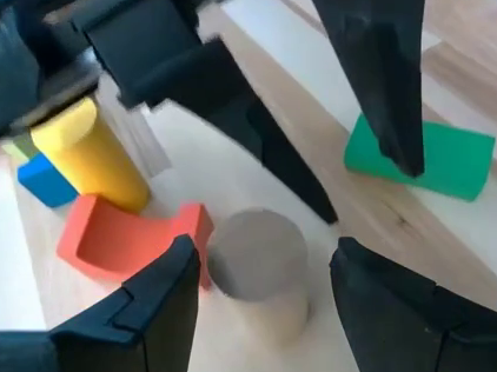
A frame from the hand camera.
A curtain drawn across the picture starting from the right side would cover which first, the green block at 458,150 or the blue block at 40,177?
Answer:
the green block
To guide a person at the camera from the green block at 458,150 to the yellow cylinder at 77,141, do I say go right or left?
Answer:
left
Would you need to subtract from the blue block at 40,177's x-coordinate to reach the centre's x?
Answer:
no
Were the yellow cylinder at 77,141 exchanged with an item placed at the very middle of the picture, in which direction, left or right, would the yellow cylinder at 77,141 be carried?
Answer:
right
